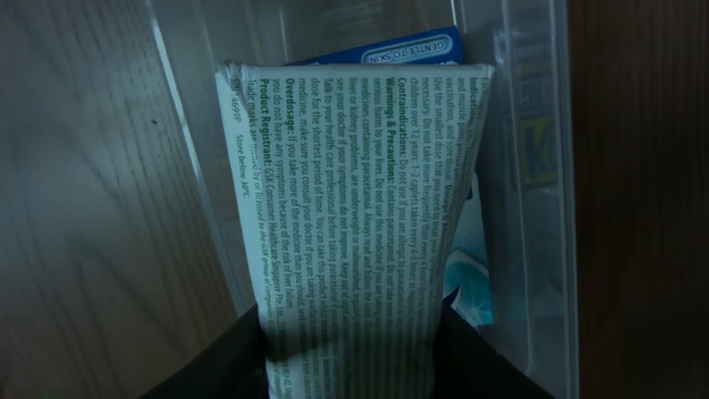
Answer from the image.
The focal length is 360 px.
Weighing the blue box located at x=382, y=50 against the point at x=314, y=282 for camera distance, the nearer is the point at x=314, y=282.
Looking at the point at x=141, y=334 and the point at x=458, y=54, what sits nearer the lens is the point at x=458, y=54.
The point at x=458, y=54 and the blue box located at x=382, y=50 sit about 3.8 cm from each other.
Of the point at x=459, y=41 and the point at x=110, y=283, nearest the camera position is the point at x=459, y=41.
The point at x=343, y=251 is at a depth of 8.0 cm.
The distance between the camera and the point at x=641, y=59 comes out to 20.3 cm.
